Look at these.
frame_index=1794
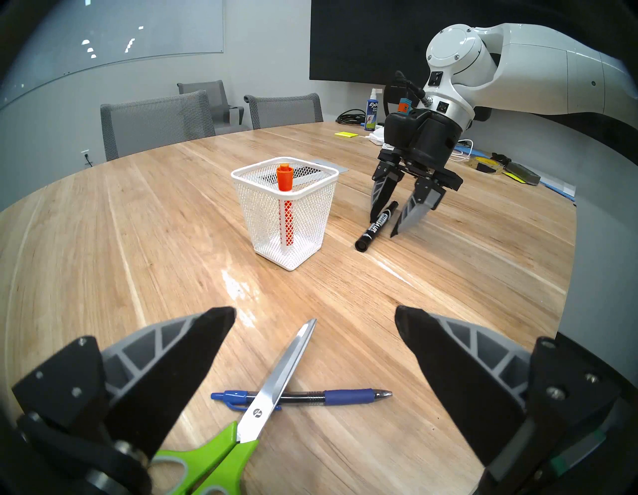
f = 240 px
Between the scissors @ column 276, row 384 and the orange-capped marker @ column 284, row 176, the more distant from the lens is the orange-capped marker.
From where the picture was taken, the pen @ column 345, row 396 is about 17.6 cm away.
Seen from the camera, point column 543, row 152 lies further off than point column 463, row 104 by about 51.7 cm.
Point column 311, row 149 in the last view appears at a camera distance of 77.6 cm.
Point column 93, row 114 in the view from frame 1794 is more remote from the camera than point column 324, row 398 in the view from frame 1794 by 144.5 cm.
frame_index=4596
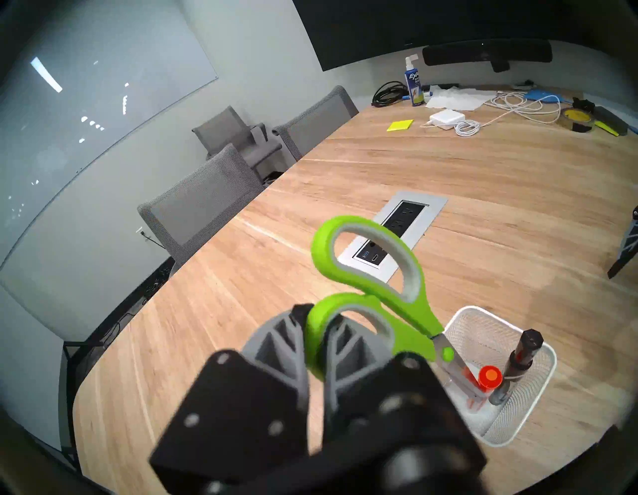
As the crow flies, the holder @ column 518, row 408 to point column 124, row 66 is 275.0 cm.
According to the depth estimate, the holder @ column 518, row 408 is 16.7 cm from the camera.
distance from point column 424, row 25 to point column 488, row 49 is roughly 25.2 cm
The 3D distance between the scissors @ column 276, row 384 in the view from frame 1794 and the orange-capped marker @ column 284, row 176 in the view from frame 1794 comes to 19.7 cm.
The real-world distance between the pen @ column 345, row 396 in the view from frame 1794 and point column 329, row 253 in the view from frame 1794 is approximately 19.1 cm.
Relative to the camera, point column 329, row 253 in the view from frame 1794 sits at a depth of 33.5 cm.
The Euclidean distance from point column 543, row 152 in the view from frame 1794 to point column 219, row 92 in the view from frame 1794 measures 256.6 cm.
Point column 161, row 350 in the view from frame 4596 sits 50.1 cm from the camera.
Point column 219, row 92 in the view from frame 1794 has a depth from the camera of 217.4 cm.
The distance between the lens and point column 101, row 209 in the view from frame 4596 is 178.2 cm.
